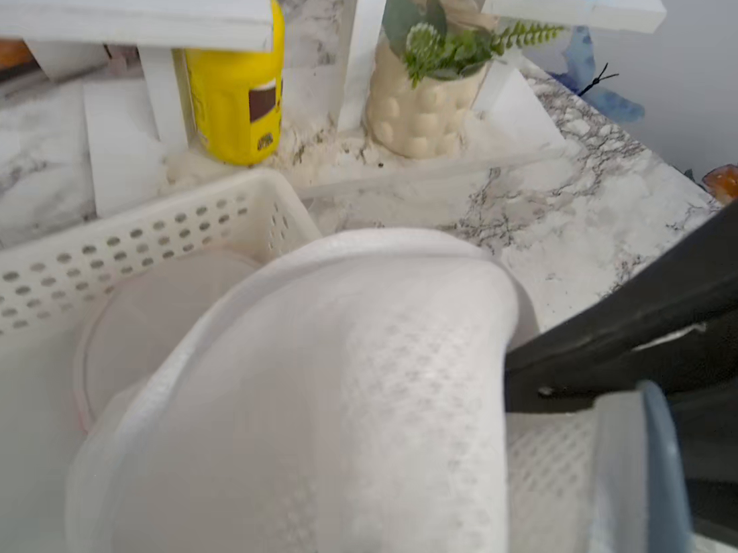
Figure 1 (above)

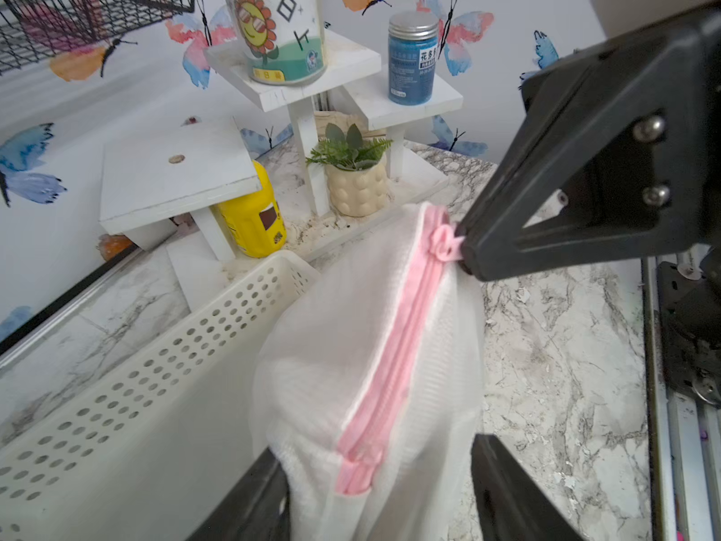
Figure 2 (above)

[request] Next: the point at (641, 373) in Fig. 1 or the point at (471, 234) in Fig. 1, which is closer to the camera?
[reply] point at (641, 373) in Fig. 1
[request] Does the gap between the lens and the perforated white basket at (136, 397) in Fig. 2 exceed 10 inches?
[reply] yep
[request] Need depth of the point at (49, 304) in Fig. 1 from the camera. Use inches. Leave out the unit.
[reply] 11.2
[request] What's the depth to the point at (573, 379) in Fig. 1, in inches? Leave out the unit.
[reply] 3.8
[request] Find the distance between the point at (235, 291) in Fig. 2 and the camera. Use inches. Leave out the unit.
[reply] 13.9
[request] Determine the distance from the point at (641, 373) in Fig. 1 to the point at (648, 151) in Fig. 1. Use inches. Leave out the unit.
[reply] 22.5
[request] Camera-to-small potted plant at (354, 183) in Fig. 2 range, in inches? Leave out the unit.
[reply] 18.1
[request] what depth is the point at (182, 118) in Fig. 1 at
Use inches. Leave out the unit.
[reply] 14.5
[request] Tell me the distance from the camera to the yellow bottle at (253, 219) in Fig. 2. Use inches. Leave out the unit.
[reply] 16.2
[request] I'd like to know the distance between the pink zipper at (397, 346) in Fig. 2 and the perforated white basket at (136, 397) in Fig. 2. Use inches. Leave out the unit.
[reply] 13.7
